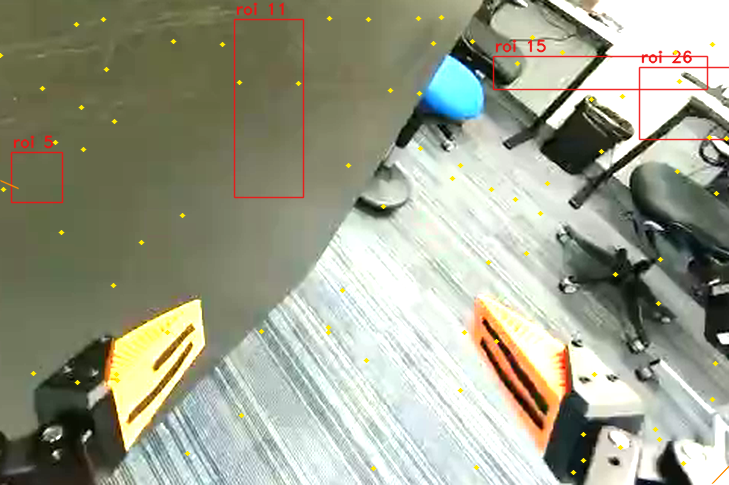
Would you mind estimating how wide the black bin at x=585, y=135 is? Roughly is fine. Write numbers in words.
Thirty-two centimetres

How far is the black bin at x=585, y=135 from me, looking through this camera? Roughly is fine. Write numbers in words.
Two hundred thirty-four centimetres

